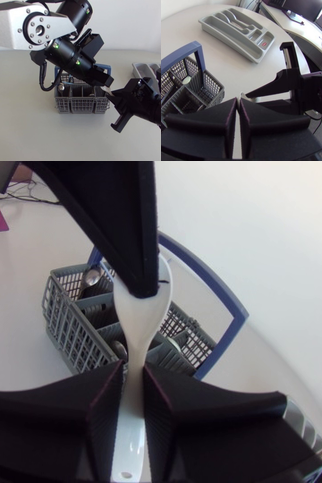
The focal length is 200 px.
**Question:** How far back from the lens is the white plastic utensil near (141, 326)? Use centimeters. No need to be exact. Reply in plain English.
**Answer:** The camera is separated from the white plastic utensil near (141, 326) by 9 cm.

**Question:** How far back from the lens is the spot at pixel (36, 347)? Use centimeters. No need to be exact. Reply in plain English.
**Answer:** The camera is separated from the spot at pixel (36, 347) by 27 cm.

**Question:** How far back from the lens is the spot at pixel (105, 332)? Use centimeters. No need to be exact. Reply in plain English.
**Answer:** The camera is separated from the spot at pixel (105, 332) by 23 cm.

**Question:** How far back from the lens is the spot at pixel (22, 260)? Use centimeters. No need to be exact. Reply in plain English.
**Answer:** The camera is separated from the spot at pixel (22, 260) by 39 cm.

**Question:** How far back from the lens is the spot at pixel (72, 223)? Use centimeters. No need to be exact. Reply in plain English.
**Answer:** The camera is separated from the spot at pixel (72, 223) by 68 cm.

